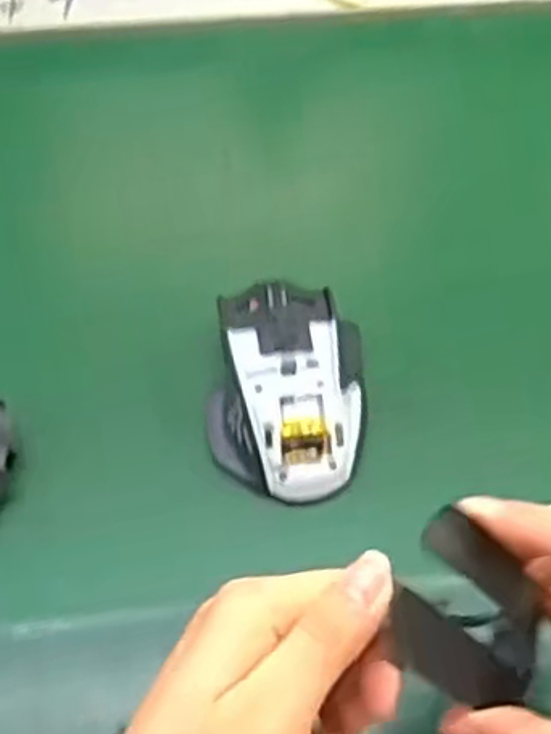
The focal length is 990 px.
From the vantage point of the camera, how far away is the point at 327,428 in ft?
1.495

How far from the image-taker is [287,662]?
27.7 cm

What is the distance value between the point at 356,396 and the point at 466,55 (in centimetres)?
57.6

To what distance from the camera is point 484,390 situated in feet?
3.500

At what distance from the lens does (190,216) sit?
3.364 ft

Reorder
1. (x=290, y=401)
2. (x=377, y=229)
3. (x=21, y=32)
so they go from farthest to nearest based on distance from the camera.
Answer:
(x=377, y=229), (x=21, y=32), (x=290, y=401)

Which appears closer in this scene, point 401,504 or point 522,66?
point 522,66

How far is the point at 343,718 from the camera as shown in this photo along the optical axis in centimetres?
30.8

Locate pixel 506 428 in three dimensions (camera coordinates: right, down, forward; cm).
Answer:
(24.8, 6.5, 106.5)

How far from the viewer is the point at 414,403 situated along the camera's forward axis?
3.573ft

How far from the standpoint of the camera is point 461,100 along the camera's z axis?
954mm

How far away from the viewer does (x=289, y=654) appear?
278 mm

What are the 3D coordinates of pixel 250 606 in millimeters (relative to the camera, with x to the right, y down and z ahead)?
(-7, 68, 293)

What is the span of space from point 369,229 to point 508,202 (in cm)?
14.7

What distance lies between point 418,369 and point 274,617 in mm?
806

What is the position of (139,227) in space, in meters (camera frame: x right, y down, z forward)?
(-0.141, -0.146, 1.025)

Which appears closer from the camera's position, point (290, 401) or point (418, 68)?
point (290, 401)

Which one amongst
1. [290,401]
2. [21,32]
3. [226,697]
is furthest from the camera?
[21,32]

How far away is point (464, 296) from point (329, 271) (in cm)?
14.7

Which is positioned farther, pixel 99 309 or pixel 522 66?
pixel 99 309

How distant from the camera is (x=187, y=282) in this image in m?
1.059

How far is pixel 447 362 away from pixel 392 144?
0.246m

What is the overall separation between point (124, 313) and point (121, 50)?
10.95 inches
